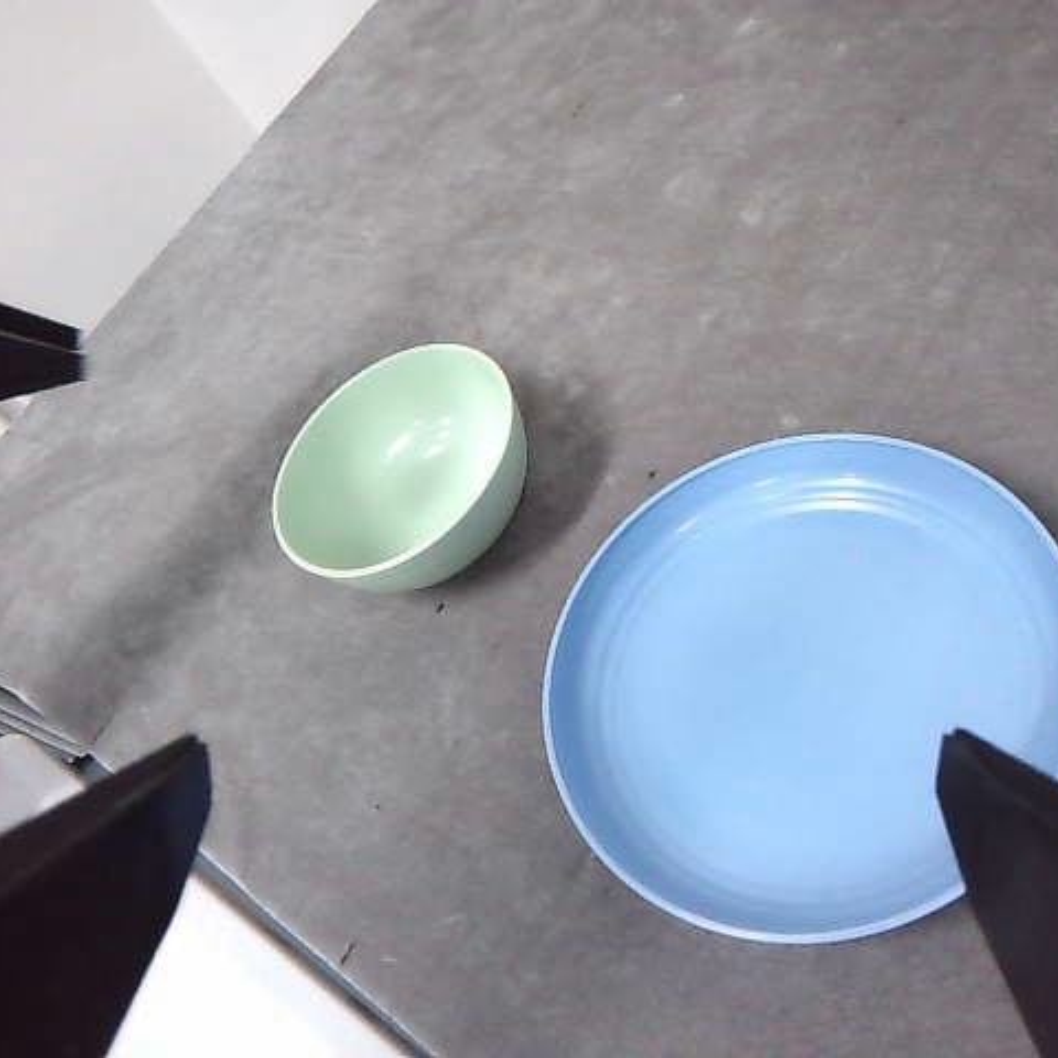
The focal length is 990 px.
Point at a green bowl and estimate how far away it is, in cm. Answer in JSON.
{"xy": [402, 474], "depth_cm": 54.3}
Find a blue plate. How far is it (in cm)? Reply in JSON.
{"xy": [827, 600], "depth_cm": 39.0}
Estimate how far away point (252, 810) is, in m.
0.463
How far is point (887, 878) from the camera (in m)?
0.323
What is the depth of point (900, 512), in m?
0.394
